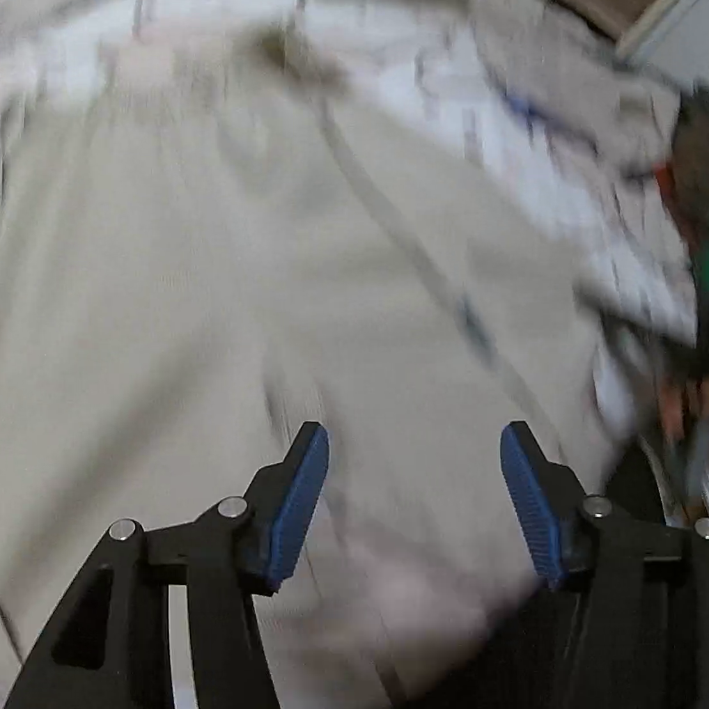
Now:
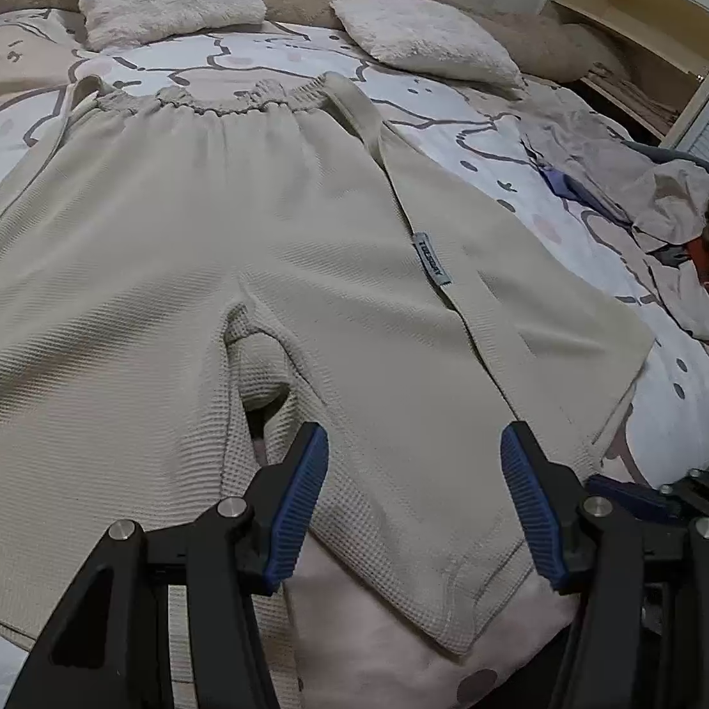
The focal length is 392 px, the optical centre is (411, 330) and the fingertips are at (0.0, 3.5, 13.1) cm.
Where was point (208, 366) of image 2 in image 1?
[245, 419]
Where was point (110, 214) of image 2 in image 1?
[90, 275]
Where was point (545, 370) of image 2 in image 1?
[528, 344]
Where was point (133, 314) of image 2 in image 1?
[159, 380]
